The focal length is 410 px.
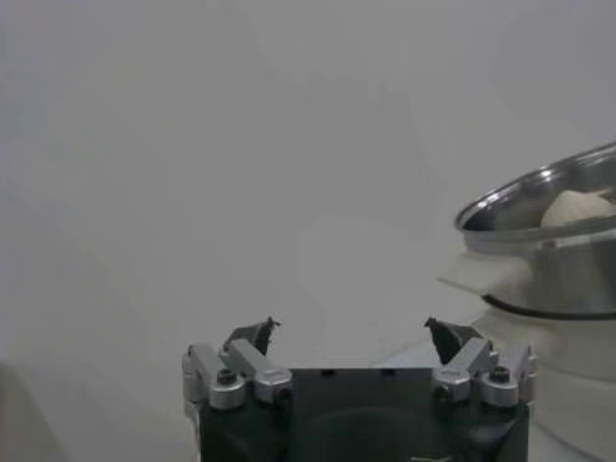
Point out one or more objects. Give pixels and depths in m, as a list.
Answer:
- steamer (610, 252): 0.252 m
- bun (577, 207): 0.402 m

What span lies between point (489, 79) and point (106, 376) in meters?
0.742

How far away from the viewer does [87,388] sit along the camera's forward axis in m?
0.633

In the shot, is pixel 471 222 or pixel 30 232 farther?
pixel 30 232

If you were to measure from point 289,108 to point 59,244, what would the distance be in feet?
1.246

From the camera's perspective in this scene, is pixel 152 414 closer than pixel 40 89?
No

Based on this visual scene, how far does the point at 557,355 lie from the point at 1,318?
694 millimetres

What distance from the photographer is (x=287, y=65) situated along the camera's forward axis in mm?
601

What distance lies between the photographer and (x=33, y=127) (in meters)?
0.573

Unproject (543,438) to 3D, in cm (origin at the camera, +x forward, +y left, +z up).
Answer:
(35.1, -20.9, -18.4)

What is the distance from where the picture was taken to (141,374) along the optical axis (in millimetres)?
640

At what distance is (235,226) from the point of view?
0.624 metres

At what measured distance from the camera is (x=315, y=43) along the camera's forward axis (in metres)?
0.600

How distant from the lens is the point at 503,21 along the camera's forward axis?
2.022 ft

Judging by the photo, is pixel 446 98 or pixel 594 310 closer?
pixel 594 310

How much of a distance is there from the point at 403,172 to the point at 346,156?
0.093 metres

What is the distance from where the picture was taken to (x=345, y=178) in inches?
24.85

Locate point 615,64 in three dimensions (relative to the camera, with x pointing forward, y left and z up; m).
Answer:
(0.631, -0.494, 0.267)
